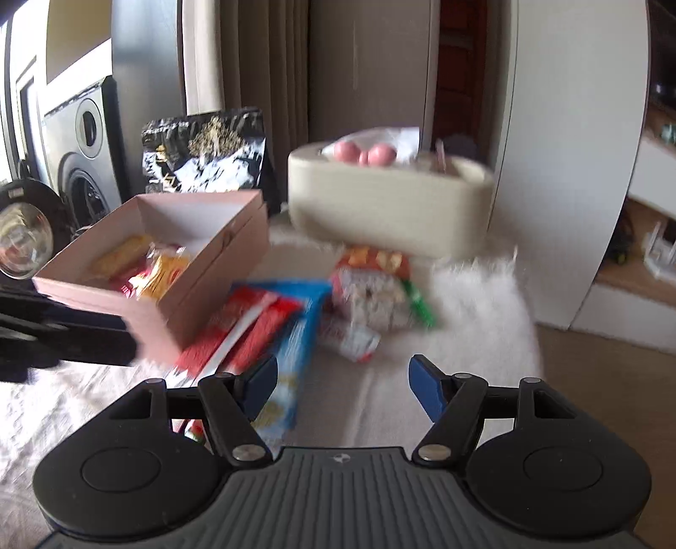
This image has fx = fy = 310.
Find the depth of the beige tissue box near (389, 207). 31.2 cm
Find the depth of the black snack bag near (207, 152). 37.1 cm
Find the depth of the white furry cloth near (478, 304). 27.8 cm
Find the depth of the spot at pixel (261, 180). 37.0 cm
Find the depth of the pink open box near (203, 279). 22.4 cm
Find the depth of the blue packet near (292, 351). 19.5 cm
